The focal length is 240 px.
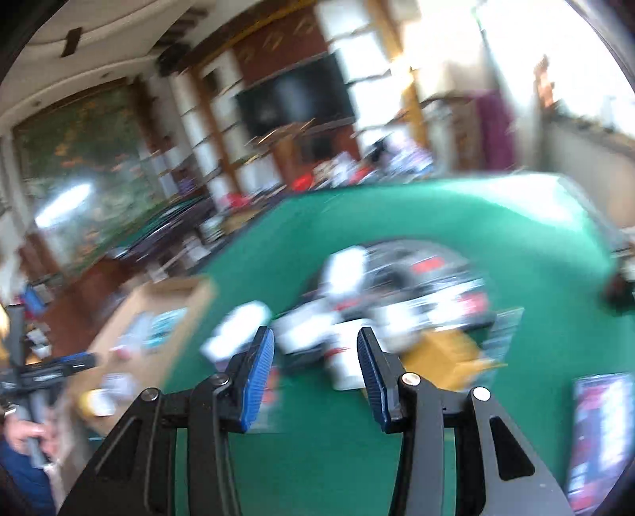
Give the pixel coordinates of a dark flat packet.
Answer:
(599, 428)

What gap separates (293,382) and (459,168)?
49.24 inches

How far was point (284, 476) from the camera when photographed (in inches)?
5.75

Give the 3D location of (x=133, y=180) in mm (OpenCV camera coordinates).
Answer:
(-2360, -1166, 2403)

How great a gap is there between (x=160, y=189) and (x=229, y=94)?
160.8cm

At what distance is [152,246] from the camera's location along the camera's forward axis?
1433mm

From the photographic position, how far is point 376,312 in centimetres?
22.2

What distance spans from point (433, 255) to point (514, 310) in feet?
0.49

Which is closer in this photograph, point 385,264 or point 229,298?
point 385,264

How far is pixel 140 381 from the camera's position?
0.861ft

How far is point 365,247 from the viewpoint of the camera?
396 mm

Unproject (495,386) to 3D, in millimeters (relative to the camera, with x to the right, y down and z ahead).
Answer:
(155, 101, 150)

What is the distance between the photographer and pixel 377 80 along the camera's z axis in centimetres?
162.4

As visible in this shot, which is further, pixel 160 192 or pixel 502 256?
pixel 160 192

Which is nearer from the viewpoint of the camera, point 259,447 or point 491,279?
point 259,447

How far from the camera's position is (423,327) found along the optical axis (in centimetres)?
20.1

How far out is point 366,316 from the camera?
0.23 meters

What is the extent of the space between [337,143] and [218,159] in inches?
60.04
